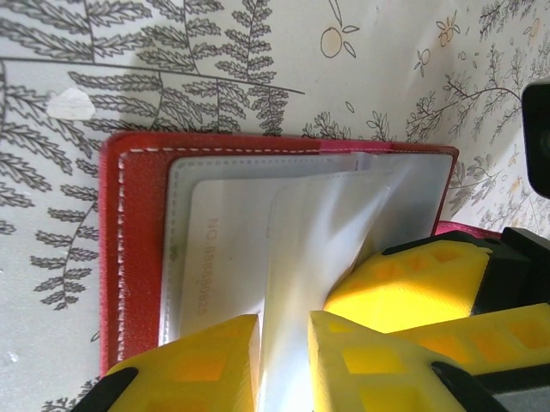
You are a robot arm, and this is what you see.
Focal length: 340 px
Operator: Find the distance between the point at (351, 363) and the camera. Use a full sentence.
Robot: The scene depth at the point at (351, 363) is 7.2 centimetres.
Operator: The point at (497, 204) or the point at (93, 227): which one is nearer the camera? Use a full sentence.
Robot: In the depth comparison of the point at (497, 204) and the point at (93, 227), the closer one is the point at (93, 227).
Operator: Compared with the point at (375, 226), is the point at (113, 150) closer to the camera? Write 1 for yes and 0 for no.
Robot: 1
Operator: Range to the point at (108, 249)? Use a full sentence.
Robot: The camera's distance to the point at (108, 249) comes out to 7.1 centimetres.
Operator: Between the point at (351, 363) and the point at (113, 150), what's the distance? Use a full sentence.
Robot: The distance from the point at (351, 363) to the point at (113, 150) is 6.6 centimetres.
Operator: What's the camera depth reading for the point at (498, 279)? Use a full sentence.
Robot: The distance between the lens and the point at (498, 279) is 12.3 centimetres.
Operator: how far away is the point at (498, 279) from the point at (108, 249)
Use a full sentence.
Robot: Measured in 3D, the distance from the point at (108, 249) to the point at (498, 279) is 13.0 centimetres.
